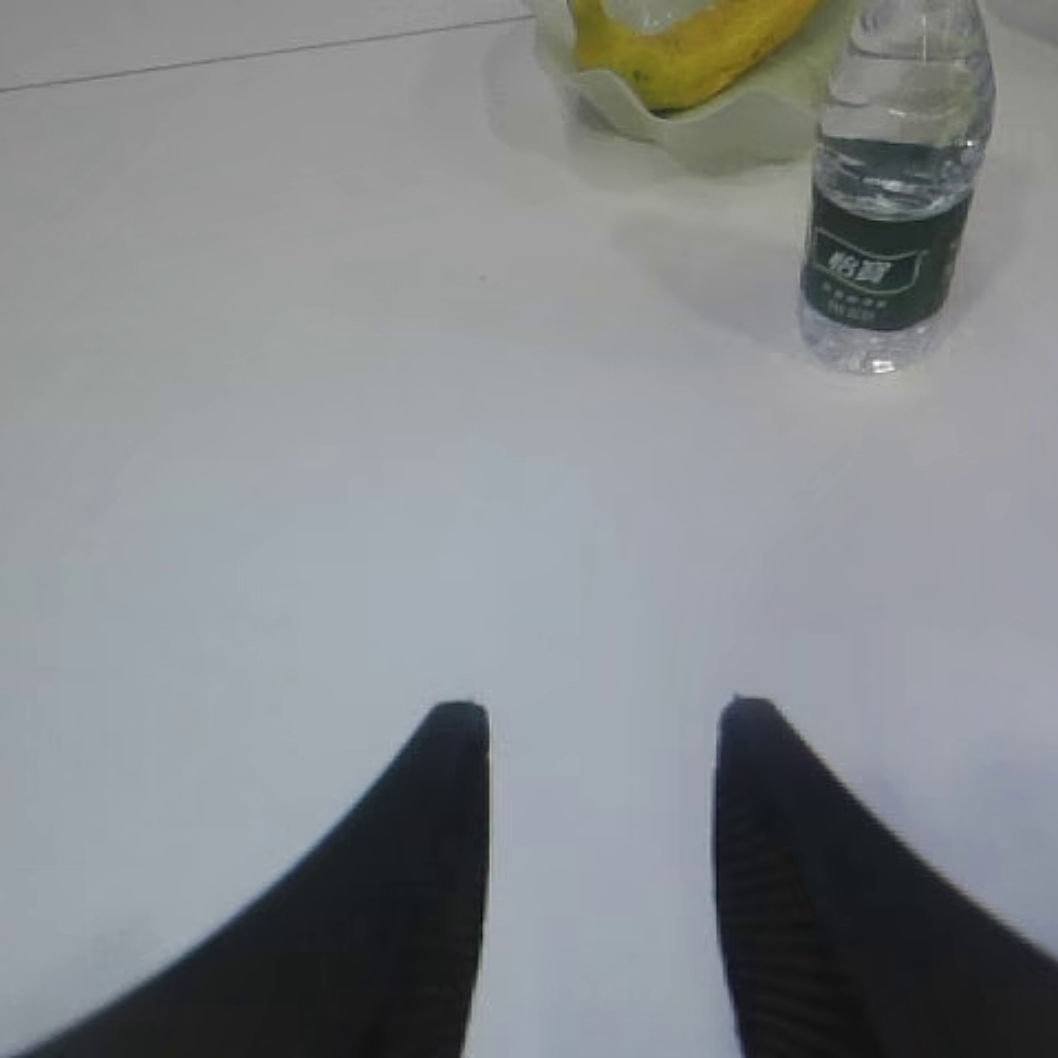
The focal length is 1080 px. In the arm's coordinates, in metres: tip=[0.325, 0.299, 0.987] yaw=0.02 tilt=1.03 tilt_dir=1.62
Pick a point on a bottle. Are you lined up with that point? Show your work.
Bottle: at (904, 126)
Spot straight below the gripper: below the image
Offset right in the image: about 0.100 m
Offset up in the image: about 0.279 m
Image right, in the arm's axes = (cos(yaw), sin(yaw)) = (cos(0.02), sin(0.02)) = (1.000, 0.020)
Image up, in the arm's axes = (-sin(yaw), cos(yaw)) = (-0.020, 1.000)
Move = offset right * image right + offset up * image up = 0.100 * (1.000, 0.020) + 0.279 * (-0.020, 1.000) = (0.094, 0.281) m
New position = tip + move = (0.325, 0.299) + (0.094, 0.281) = (0.419, 0.580) m
Length of the move = sqrt(0.094^2 + 0.281^2) = 0.296 m
Lined up (within 0.02 m)? 0.296 >= 0.02, so no
